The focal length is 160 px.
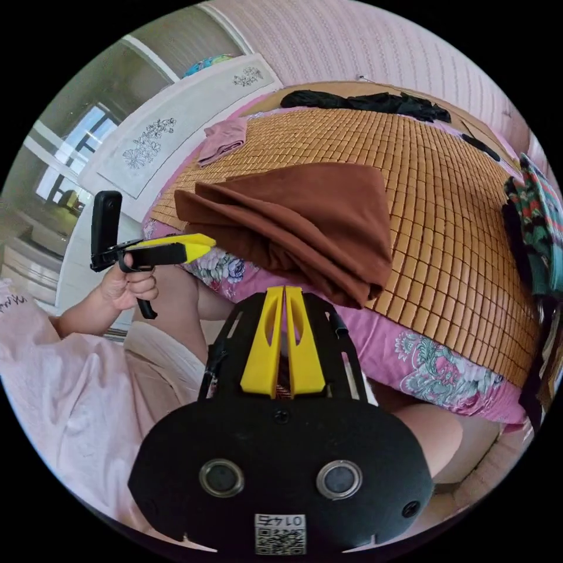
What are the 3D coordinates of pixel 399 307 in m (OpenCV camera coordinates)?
(0.171, 0.029, 0.203)

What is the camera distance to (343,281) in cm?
21.9

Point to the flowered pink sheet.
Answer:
(434, 358)

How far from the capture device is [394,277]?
0.21m

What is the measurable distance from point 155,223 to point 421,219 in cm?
88.9

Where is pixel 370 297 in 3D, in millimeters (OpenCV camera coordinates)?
(128, 15, 218)

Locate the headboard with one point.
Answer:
[176, 132]

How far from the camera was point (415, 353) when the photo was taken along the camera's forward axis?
18.1 centimetres

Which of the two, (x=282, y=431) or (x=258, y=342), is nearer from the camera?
(x=282, y=431)

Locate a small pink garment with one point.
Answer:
[223,138]

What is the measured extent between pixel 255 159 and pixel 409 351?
0.60 m

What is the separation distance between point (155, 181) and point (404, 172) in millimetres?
1078

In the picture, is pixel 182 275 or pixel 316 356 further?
pixel 182 275

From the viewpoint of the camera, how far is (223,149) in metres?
0.48

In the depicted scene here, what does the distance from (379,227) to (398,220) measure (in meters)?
0.05

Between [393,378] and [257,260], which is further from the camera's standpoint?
[257,260]

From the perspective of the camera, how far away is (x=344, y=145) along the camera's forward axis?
319mm

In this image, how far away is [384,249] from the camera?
0.702ft

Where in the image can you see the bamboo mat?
(446, 193)

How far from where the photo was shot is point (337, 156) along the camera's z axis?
0.31 m

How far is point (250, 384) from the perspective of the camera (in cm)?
5.8
